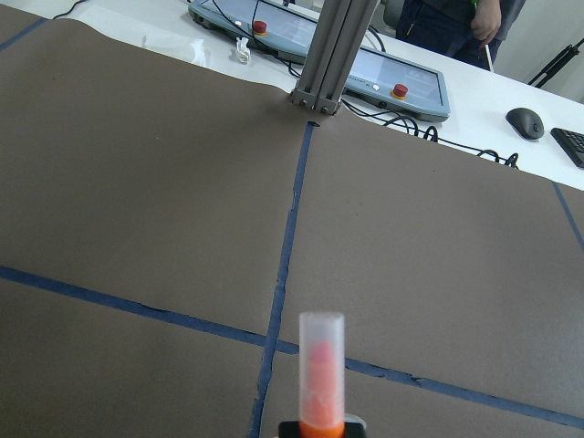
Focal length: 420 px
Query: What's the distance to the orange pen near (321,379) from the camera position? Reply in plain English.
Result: The camera sees the orange pen near (321,379) at a depth of 156 millimetres.
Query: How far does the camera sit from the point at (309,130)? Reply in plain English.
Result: The estimated depth of the point at (309,130) from the camera is 585 millimetres.
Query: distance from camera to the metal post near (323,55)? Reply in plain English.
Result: Along the camera's viewing axis, the metal post near (323,55) is 553 millimetres out.
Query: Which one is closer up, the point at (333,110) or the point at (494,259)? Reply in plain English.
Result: When the point at (333,110) and the point at (494,259) are compared by distance to the camera, the closer is the point at (494,259).
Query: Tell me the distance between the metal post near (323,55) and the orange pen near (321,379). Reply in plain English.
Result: The estimated distance from the orange pen near (321,379) to the metal post near (323,55) is 484 millimetres.
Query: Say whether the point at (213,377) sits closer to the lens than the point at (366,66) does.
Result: Yes.
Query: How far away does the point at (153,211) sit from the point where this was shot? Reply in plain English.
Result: Judging by eye, the point at (153,211) is 413 millimetres from the camera.
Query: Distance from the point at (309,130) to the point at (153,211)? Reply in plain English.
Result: The point at (153,211) and the point at (309,130) sit about 262 millimetres from each other.
